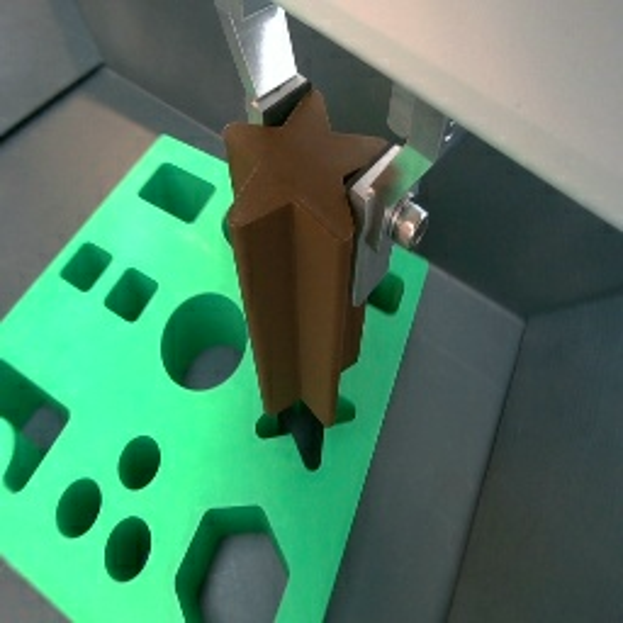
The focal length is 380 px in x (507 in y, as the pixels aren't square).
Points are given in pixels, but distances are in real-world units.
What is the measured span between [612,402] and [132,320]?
0.31 metres

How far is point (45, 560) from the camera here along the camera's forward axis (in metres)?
0.18

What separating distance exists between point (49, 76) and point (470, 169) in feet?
1.43

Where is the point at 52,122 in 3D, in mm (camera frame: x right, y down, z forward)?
(-267, -150, 398)

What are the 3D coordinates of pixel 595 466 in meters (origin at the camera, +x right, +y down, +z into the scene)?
(0.159, 0.063, 0.205)

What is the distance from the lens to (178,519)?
0.621ft

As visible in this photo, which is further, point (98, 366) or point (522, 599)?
point (98, 366)

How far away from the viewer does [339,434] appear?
211 millimetres

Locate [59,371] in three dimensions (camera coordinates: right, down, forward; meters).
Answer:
(-0.145, 0.027, 0.222)

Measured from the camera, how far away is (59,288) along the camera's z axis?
24.8cm

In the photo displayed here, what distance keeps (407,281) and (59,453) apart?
0.22m

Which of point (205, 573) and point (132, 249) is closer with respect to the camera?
point (205, 573)

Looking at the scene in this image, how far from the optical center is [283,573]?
0.22 metres

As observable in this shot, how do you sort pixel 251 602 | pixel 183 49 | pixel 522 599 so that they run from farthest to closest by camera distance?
pixel 183 49
pixel 251 602
pixel 522 599

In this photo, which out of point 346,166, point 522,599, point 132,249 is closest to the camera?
point 346,166

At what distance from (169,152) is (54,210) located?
0.419 feet

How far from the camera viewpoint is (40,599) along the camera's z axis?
0.708 ft

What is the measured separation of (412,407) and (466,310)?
8.5cm

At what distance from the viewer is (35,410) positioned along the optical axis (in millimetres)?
262

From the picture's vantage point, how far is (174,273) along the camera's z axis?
0.26 metres

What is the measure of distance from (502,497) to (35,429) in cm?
30.8

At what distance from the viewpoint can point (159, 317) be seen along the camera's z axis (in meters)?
0.24

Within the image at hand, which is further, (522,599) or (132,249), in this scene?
(132,249)
